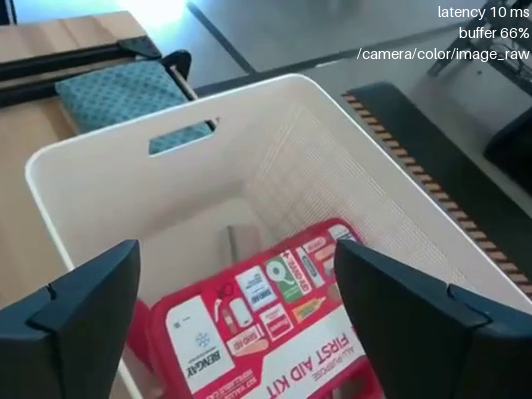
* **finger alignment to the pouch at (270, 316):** Right: 4.1 centimeters, down: 15.8 centimeters
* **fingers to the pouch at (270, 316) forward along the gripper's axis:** 17.4 centimeters
